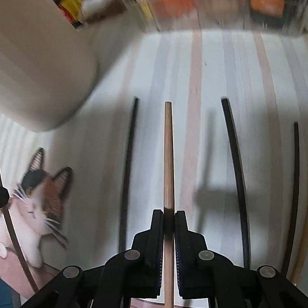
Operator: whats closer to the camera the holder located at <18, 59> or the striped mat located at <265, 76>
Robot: The holder
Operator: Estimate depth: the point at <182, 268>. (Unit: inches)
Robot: 2.7 in
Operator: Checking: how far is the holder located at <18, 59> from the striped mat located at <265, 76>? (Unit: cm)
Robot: 25.3 cm
